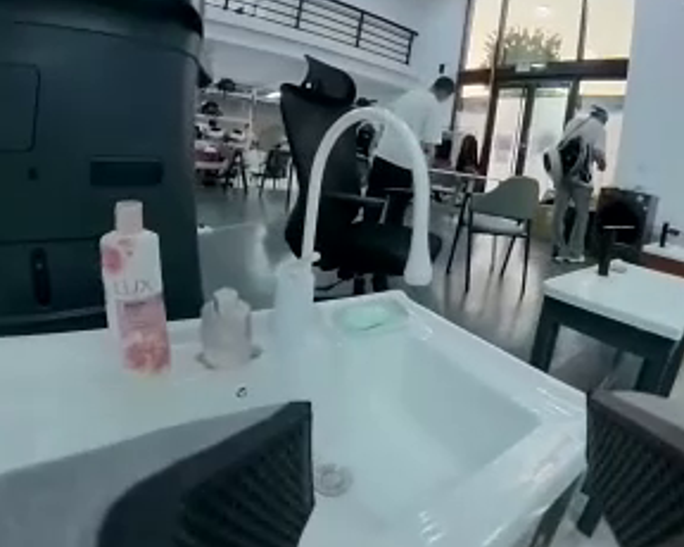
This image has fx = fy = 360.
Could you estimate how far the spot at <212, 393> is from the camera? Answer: around 0.479 m
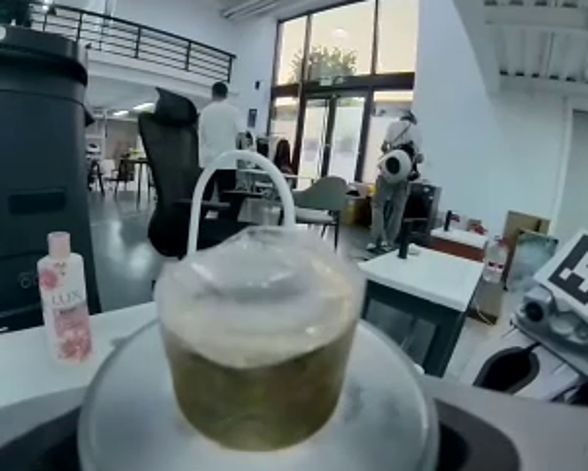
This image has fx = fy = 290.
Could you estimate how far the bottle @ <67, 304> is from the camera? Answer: around 0.333 m
